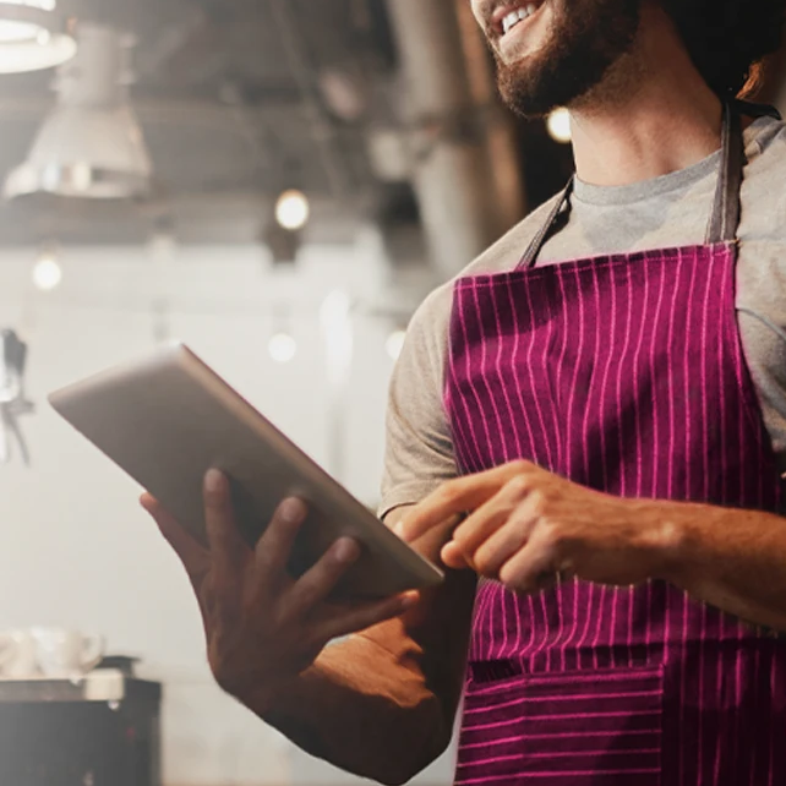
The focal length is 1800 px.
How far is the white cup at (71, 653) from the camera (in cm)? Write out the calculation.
Opposite edges: (35, 649), (104, 649)
Real size ≈ 11.0 cm
Apparent size = 104 - 35 = 69 px
Depth = focal length · real size / apparent size = 1800 · 11.0 / 69 = 287.0 cm
